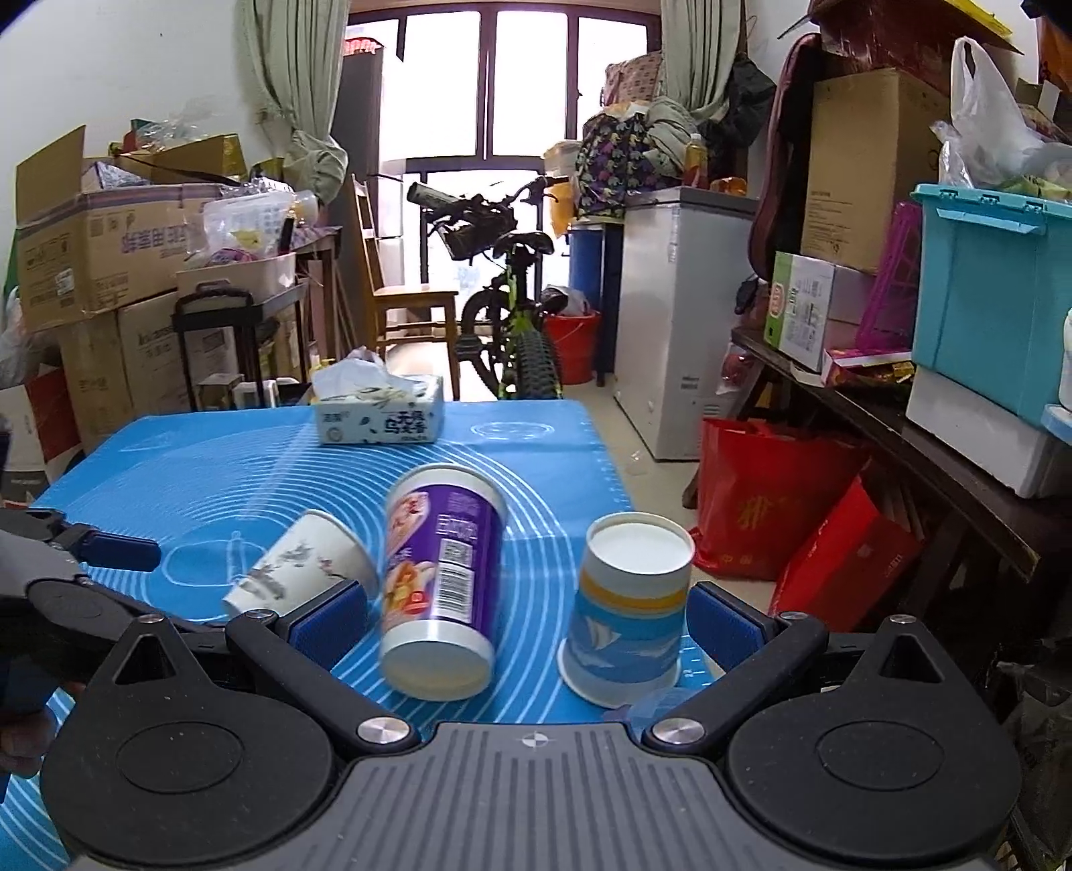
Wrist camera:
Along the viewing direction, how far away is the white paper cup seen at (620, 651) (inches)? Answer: Maybe 9.0 in.
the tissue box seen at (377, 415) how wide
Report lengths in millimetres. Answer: My estimate is 59 mm.
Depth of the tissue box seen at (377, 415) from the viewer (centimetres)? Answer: Estimated at 50.5 cm.
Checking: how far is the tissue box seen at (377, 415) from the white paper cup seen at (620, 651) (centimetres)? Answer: About 37.4 cm apart.
